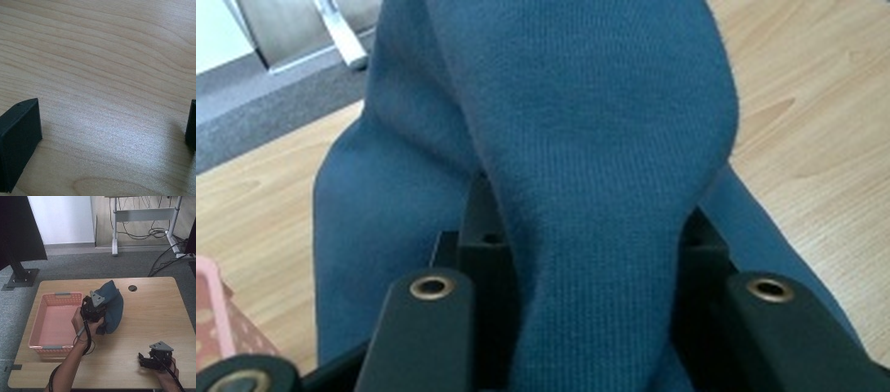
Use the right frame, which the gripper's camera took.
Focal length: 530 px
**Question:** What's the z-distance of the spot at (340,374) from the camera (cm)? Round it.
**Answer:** 7 centimeters from the camera.

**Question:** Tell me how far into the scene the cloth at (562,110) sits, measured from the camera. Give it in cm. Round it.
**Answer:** It's roughly 8 centimeters from the lens.

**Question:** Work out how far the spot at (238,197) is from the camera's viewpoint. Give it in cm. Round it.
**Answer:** That's 38 centimeters.

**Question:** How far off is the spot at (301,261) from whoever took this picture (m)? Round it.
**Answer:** The spot at (301,261) sits about 0.34 meters away.

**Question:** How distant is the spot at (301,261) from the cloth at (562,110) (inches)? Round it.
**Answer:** Around 12 inches, point to point.

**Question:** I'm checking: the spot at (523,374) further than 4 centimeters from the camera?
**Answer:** yep

